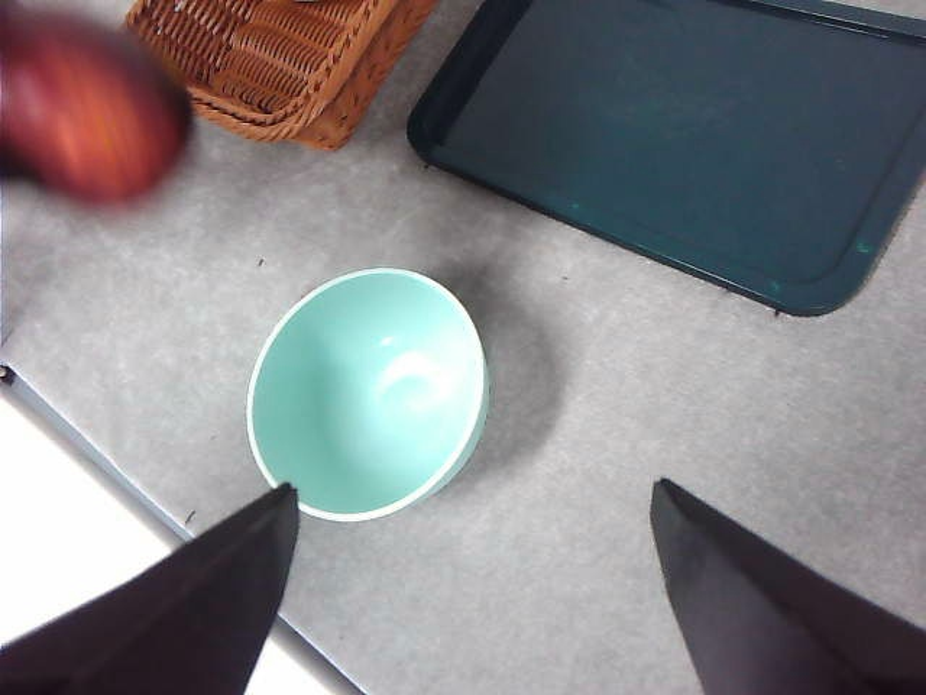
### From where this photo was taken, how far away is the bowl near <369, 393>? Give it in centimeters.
approximately 34.0 cm

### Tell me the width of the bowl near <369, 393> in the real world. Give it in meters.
approximately 0.108 m

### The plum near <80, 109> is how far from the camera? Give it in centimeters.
approximately 16.6 cm

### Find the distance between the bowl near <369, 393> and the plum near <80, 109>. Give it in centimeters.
approximately 19.9 cm

